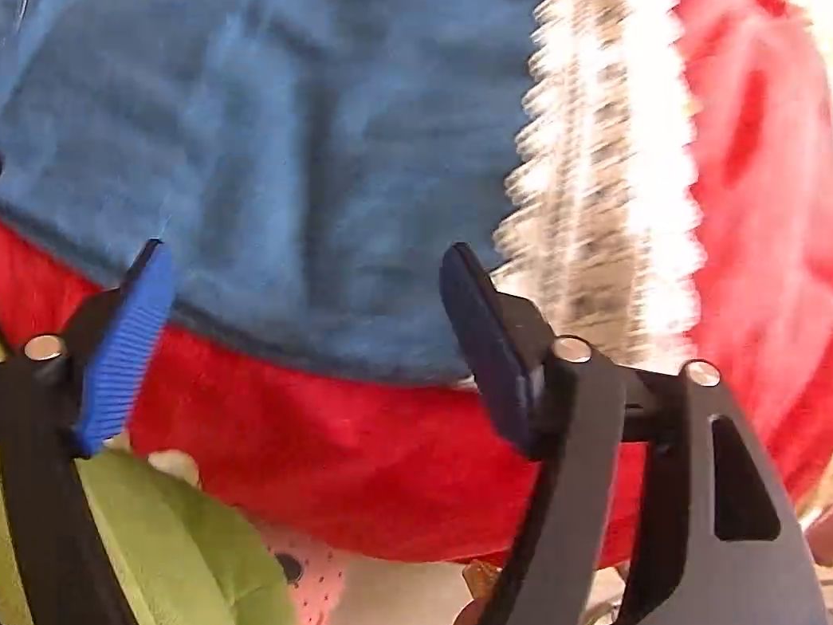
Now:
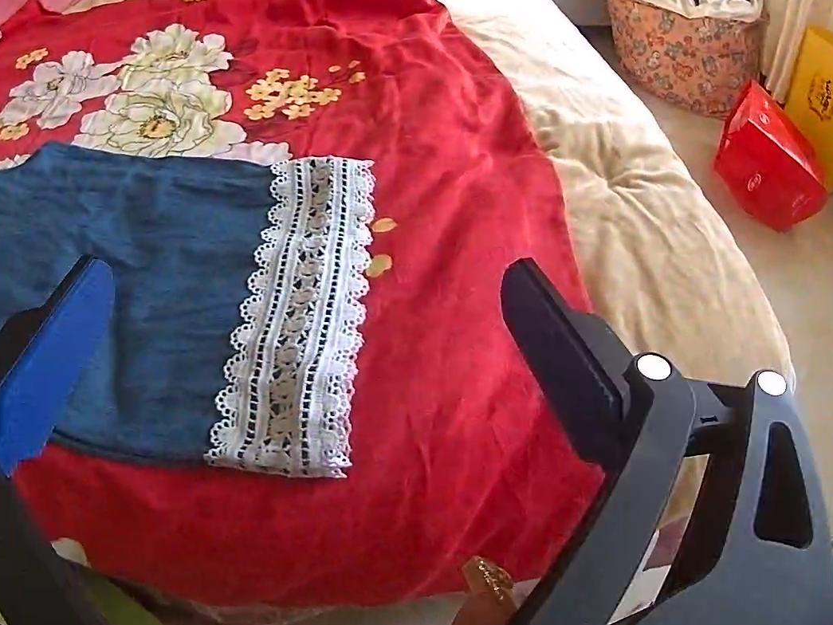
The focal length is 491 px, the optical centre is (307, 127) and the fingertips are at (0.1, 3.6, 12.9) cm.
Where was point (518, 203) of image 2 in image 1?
[798, 75]
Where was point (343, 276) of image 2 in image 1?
[663, 112]
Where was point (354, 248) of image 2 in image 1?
[670, 76]
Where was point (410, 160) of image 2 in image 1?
out of view
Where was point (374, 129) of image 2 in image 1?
out of view
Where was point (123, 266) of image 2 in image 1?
[319, 55]
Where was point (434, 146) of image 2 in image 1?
out of view
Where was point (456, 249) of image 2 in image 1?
[761, 110]
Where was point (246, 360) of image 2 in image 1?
[537, 221]
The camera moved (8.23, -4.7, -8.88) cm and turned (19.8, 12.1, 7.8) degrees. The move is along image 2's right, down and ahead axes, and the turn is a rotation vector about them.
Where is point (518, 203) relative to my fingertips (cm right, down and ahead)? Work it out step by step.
In image 1: (798, 75)
Lens distortion: too large to triangulate
Estimated depth ≈ 30.1 cm
Right of the camera ≈ 14.0 cm
Down from the camera ≈ 5.0 cm
Offset = (right, down, depth) - fingertips = (14.0, 5.0, 30.1) - (0.1, 3.6, 12.9) = (13.9, 1.4, 17.2) cm
Between the fingers? no
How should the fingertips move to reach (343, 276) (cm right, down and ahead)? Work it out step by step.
In image 1: (663, 112)
Lens distortion: too large to triangulate
Estimated depth ≈ 26.2 cm
Right of the camera ≈ 2.0 cm
Down from the camera ≈ 8.2 cm
Offset = (right, down, depth) - fingertips = (2.0, 8.2, 26.2) - (0.1, 3.6, 12.9) = (1.9, 4.6, 13.3) cm
Between the fingers? no
